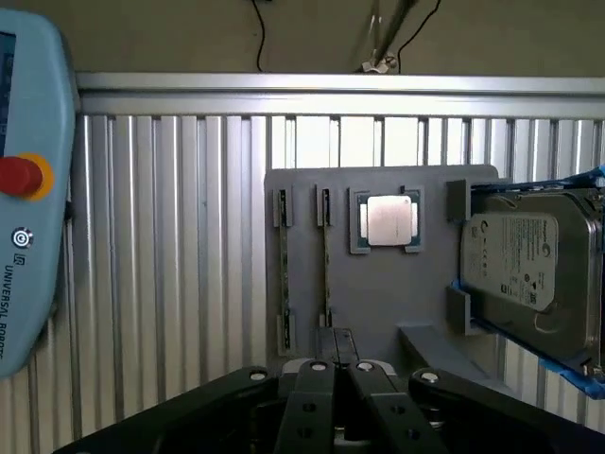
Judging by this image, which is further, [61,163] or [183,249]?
[183,249]

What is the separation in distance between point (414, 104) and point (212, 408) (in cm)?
31.7

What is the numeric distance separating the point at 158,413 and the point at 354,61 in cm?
123.1

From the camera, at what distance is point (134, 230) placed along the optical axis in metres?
0.339

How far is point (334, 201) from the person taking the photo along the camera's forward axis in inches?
12.14

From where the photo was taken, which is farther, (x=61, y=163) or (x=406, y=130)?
(x=406, y=130)

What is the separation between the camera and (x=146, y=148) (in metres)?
0.335

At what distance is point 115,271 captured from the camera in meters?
0.341

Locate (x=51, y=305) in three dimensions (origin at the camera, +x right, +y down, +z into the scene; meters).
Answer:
(-0.209, 0.061, 0.308)

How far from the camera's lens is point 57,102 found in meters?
0.287

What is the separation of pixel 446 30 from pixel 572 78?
39.55 inches

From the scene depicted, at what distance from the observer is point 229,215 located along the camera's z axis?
33.9 cm

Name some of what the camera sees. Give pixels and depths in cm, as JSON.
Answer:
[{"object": "CPU", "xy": [387, 219], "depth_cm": 31.7}, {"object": "teach pendant", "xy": [28, 190], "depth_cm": 28.1}, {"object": "silver hard drive", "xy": [530, 266], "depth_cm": 23.2}, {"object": "grey holder plate", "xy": [379, 311], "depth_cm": 33.6}]

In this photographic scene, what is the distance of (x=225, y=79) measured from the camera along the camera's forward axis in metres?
0.329

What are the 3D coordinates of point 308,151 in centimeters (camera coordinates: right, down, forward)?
(0.6, -7.2, 33.6)

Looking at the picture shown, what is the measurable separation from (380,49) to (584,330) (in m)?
0.673

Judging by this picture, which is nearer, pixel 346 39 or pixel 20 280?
pixel 20 280

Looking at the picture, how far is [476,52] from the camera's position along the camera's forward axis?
117.7 centimetres
